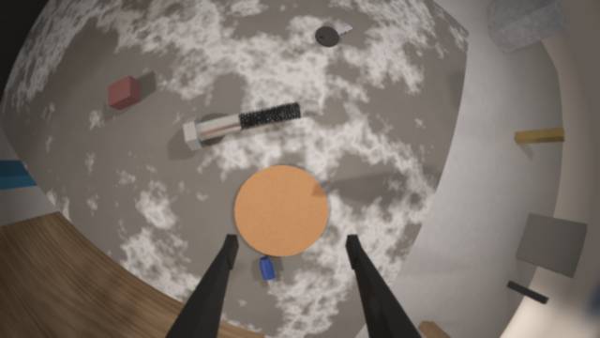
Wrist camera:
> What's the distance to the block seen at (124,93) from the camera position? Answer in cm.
14.9 cm.
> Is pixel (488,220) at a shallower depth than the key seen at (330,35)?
No.
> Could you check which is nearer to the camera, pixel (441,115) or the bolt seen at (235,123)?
The bolt seen at (235,123).
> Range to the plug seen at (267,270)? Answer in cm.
18.1 cm.
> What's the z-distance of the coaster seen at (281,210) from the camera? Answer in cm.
19.0 cm.
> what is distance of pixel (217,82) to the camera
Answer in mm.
182 mm.
